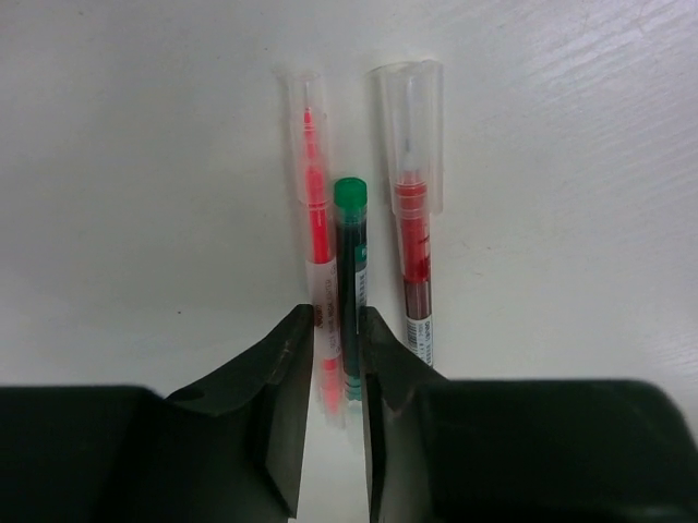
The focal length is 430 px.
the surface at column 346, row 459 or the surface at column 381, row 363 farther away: the surface at column 346, row 459
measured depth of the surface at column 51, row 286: 150 mm
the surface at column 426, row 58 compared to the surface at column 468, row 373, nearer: the surface at column 426, row 58
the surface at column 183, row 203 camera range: 128 mm
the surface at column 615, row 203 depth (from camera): 130 mm
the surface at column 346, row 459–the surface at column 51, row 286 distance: 170 mm
